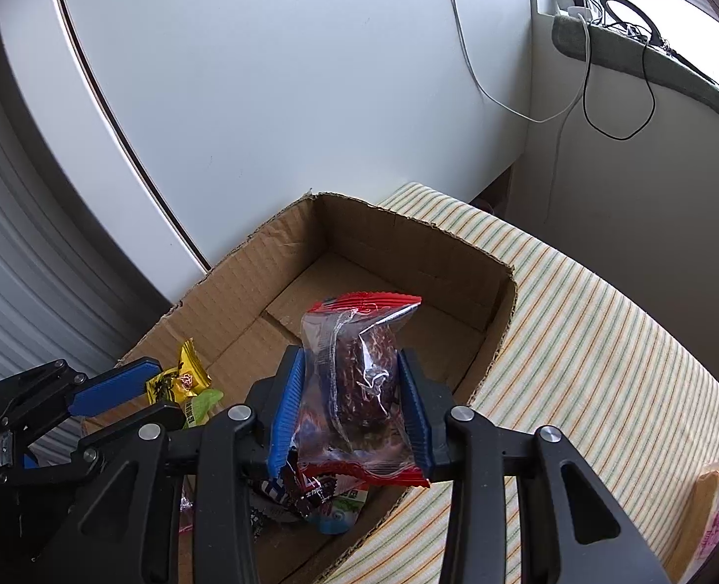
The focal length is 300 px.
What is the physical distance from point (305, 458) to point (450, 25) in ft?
1.26

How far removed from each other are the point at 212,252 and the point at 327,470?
0.578 feet

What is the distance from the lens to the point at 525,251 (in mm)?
226

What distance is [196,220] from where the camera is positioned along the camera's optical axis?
0.19m

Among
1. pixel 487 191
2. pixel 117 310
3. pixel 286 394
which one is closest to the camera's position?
pixel 286 394

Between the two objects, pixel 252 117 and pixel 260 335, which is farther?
pixel 260 335

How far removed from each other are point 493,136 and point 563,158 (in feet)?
0.60

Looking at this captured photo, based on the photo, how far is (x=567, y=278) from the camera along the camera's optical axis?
0.20 m

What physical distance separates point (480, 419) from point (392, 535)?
4.50 inches

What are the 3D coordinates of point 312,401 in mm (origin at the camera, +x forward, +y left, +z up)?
(98, 16, -37)

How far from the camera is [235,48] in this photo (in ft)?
0.43

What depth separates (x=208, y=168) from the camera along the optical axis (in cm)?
17.1

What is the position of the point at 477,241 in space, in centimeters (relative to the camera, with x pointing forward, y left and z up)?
(24.2, -10.0, 4.2)

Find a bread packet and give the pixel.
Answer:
(711,515)

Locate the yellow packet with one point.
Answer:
(180, 374)

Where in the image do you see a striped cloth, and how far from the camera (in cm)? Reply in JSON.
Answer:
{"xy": [593, 362], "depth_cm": 16.1}

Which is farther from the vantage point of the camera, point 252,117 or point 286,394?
point 252,117

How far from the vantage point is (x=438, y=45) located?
23.1 centimetres

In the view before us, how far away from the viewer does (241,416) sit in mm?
73

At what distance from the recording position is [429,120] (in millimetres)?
289
